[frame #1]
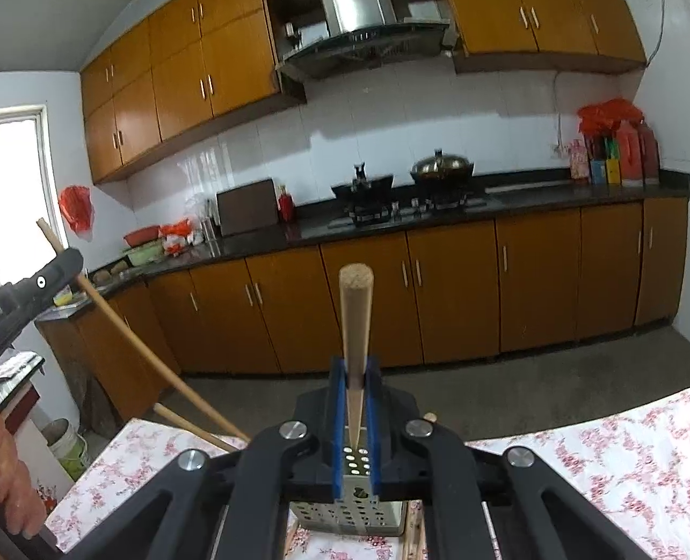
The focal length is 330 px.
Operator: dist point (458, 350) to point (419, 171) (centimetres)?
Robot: 88 centimeters
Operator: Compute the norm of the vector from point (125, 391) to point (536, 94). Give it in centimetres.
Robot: 290 centimeters
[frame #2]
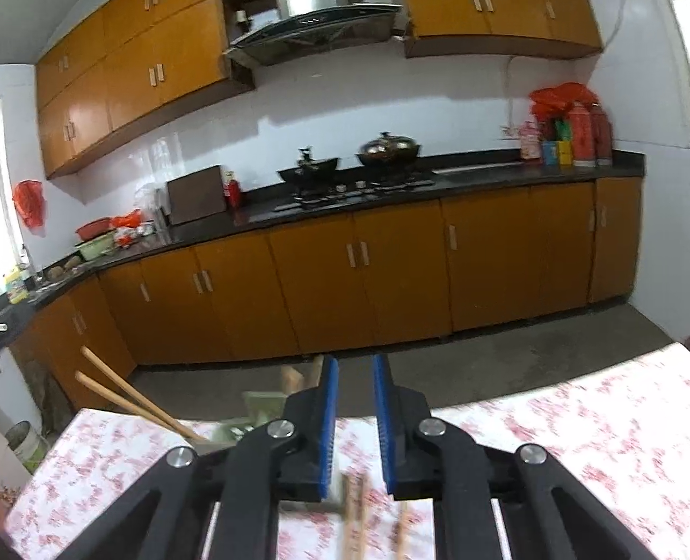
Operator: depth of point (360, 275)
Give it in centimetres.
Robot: 147 centimeters
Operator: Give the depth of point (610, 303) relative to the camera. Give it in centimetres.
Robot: 151 centimeters
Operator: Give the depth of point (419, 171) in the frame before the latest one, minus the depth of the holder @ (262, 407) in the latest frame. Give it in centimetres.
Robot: 117 centimeters
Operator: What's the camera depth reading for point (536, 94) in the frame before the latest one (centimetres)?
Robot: 147 centimeters
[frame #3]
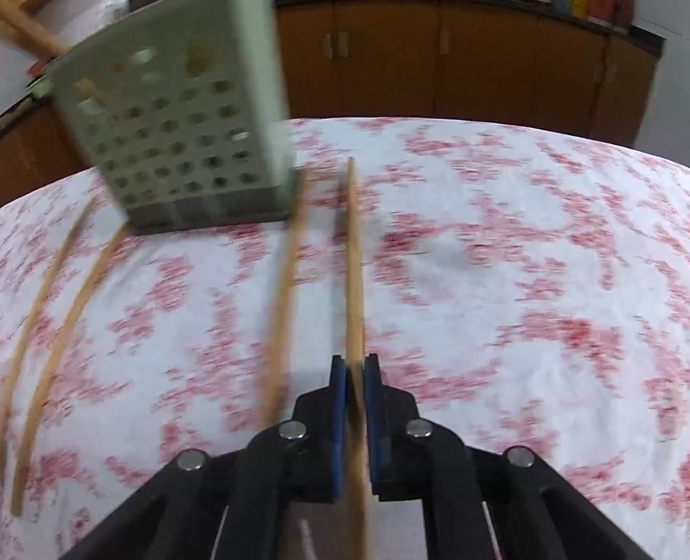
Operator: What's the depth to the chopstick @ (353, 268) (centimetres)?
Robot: 17 centimeters
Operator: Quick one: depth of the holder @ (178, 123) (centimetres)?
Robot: 15 centimeters
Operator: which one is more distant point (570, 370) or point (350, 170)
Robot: point (350, 170)
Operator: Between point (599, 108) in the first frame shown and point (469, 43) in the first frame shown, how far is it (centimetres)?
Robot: 91 centimeters
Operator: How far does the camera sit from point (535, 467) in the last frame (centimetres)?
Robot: 6 centimeters
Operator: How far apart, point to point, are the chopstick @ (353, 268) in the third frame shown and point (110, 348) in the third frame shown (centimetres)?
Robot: 14 centimeters
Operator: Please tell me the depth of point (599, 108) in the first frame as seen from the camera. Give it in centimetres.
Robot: 129 centimeters
